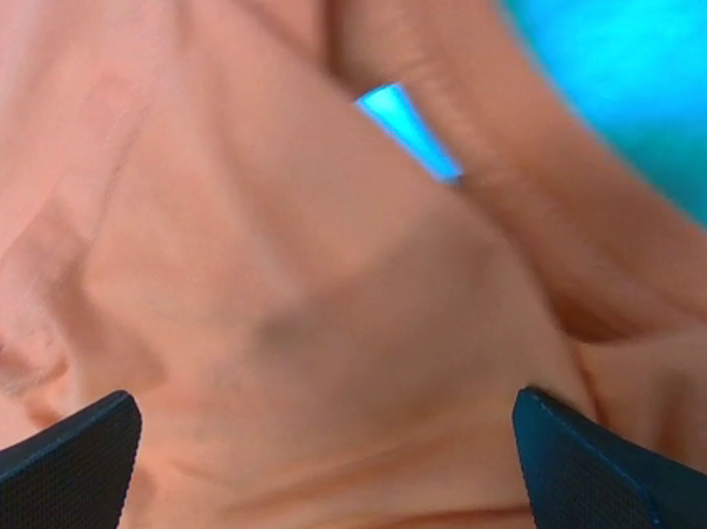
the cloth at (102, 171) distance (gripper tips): 4 in
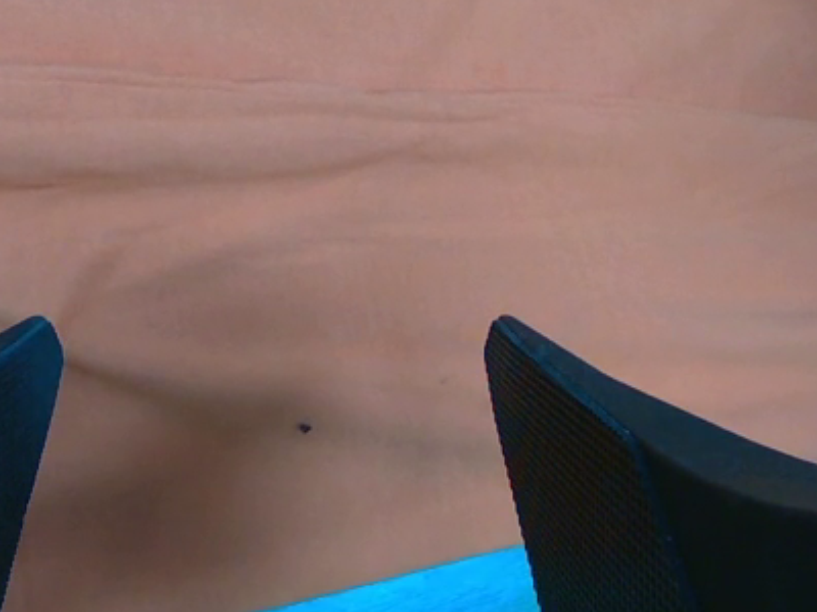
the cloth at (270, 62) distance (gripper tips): 3 in
